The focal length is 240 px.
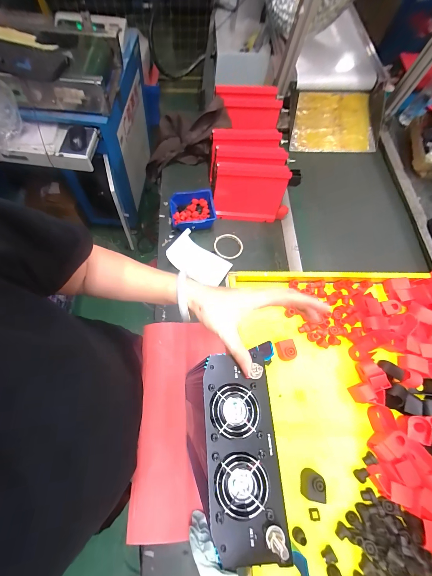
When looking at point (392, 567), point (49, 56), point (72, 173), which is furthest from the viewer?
point (72, 173)

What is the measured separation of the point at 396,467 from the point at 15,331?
2.012 feet

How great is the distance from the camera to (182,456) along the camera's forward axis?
545mm

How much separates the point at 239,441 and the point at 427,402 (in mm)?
444

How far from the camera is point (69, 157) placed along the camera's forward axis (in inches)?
31.50

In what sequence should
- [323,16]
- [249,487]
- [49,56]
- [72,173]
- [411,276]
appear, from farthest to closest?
[72,173]
[323,16]
[49,56]
[411,276]
[249,487]

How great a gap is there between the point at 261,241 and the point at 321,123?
529mm

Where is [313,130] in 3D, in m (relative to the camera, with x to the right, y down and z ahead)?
(0.339, -0.574, 0.924)

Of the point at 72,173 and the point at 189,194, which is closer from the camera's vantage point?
the point at 189,194

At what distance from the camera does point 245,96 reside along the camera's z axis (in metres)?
0.774

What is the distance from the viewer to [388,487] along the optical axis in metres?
0.455

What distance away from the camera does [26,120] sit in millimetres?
777

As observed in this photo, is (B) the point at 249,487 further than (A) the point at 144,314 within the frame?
No

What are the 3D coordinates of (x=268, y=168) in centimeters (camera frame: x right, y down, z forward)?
(13.4, -33.5, 69.5)

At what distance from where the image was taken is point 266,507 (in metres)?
0.253

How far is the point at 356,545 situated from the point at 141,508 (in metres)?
0.389

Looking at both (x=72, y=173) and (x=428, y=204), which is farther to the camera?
(x=72, y=173)

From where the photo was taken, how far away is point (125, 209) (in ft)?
4.198

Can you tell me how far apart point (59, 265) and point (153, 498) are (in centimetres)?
54.0

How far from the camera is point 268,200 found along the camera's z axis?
2.806 ft

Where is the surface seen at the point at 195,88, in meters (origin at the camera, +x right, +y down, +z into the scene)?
(-0.176, -1.467, 1.756)

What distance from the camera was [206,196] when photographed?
0.752m

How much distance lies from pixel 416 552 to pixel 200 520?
1.158ft
